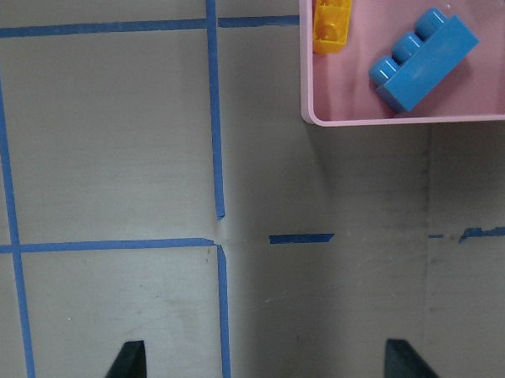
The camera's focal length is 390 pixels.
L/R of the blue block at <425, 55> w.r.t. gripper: Right
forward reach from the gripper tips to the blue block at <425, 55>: 24.9 cm
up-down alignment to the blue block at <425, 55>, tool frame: Up 17.8 cm
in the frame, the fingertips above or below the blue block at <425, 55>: Below
